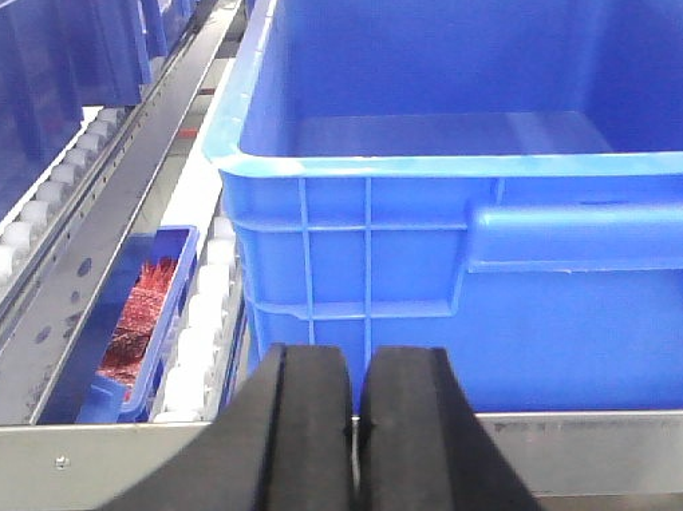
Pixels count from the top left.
- What's the camera's distance to the rail near x=671, y=442 in inches? Use a full sentence.
- The camera is separated from the rail near x=671, y=442 by 13.2 in.
- Which one is farther, camera-wise: pixel x=514, y=240 or pixel x=466, y=137? Use a full sentence.
- Of the pair pixel x=514, y=240 and pixel x=466, y=137, the one farther out is pixel x=466, y=137.
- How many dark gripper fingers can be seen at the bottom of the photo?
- There are two dark gripper fingers at the bottom.
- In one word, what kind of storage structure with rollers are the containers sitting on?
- Rack
- Not the pixel distance, the real one: how far is pixel x=466, y=137 from the rail near x=671, y=442 in inches? Use a full sentence.
- A string stretched from pixel x=466, y=137 to the rail near x=671, y=442 would measure 14.6 in.
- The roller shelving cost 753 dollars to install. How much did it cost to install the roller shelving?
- It cost 753 dollars to install.
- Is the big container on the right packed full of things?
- No, the part of it that can be seen looks empty.
